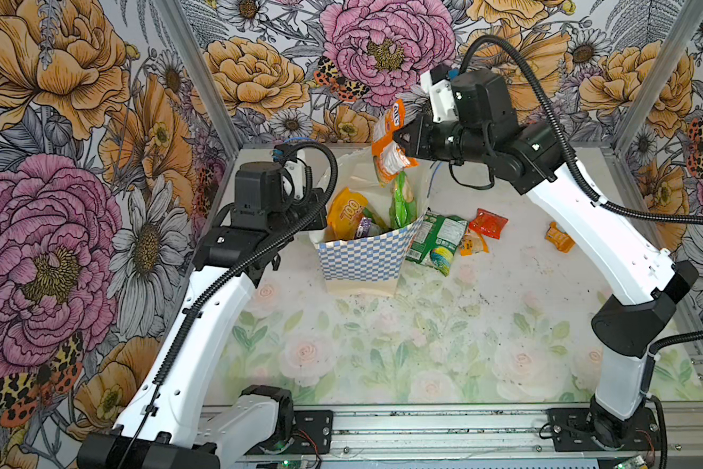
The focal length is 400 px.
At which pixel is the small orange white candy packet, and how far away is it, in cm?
(473, 242), 99.1 cm
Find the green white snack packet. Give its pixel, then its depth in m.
(435, 240), 0.985 m
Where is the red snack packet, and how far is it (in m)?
(489, 224), 1.012 m
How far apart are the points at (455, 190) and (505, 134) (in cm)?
61.5
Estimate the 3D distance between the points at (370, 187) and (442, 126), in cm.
45.0
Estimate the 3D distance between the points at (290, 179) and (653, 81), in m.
0.989
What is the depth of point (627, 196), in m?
1.152
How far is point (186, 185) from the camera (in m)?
1.009
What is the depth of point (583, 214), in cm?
47.8
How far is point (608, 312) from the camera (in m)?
0.509
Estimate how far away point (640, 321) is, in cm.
46.7
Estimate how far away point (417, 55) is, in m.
1.038
